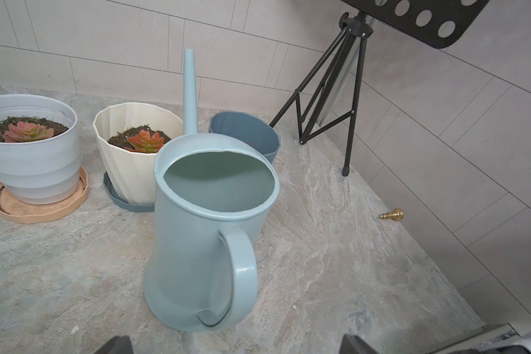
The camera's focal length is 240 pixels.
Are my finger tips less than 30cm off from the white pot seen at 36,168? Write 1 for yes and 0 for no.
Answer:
0
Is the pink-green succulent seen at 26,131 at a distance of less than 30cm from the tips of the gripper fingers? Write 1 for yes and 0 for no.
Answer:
0
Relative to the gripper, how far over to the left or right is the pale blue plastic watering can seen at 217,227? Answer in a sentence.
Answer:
Compared with the fingertips, the pale blue plastic watering can seen at 217,227 sits off to the side by 1.6cm left.
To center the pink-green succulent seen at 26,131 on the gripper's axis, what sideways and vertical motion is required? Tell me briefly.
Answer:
You'd move 29.2cm left and 3.1cm up.
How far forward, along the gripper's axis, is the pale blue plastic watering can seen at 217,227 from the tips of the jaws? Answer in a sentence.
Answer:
The approach depth from the fingertips to the pale blue plastic watering can seen at 217,227 is about 10.0cm.
